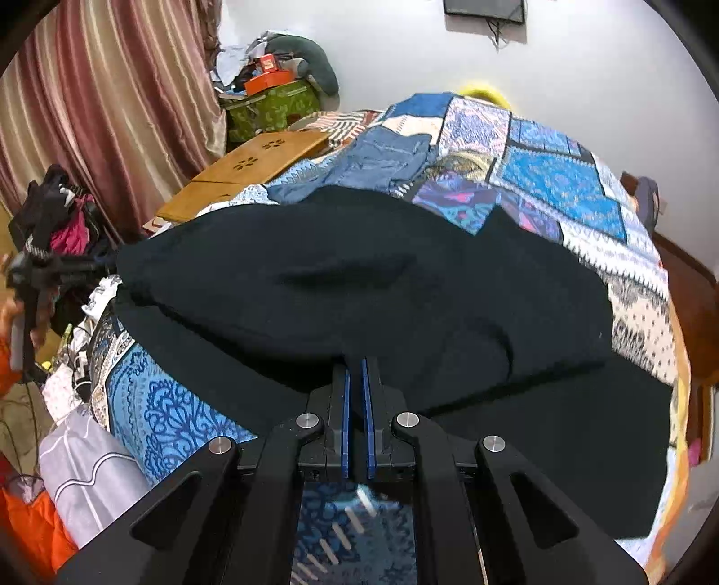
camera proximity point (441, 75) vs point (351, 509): Point (351, 509)
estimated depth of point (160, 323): 17.3 centimeters
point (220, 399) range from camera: 12.9 centimeters
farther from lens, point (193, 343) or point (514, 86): Point (514, 86)
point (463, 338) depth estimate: 14.8 centimeters
